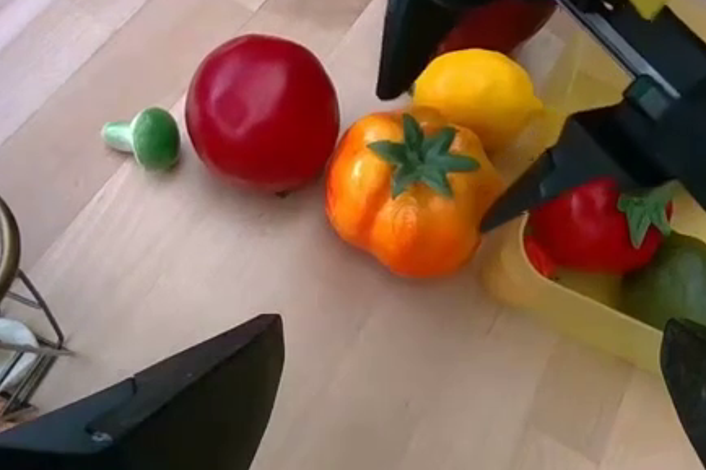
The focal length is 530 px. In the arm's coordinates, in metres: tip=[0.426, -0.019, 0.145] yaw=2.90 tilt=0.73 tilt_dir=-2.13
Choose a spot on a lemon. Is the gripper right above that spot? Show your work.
Lemon: at (477, 98)
Spot straight below the gripper: (343, 394)
Error right in the picture ≈ 0.053 m
Error up in the picture ≈ 0.141 m
Picture right, in the arm's axes = (cos(yaw), sin(yaw)) = (cos(2.90), sin(2.90)) = (-0.971, 0.239)
Picture up, in the arm's axes = (-sin(yaw), cos(yaw)) = (-0.239, -0.971)
Move = error right × picture right + error up × picture up = 0.053 × (-0.971, 0.239) + 0.141 × (-0.239, -0.971) = (-0.085, -0.124) m
Goal = tip + move = (0.426, -0.019) + (-0.085, -0.124) = (0.341, -0.143) m
Length of the move = √((-0.085)² + (-0.124)²) = 0.150 m
Lined up (within 0.02 m)? 0.150 ≥ 0.02, so no
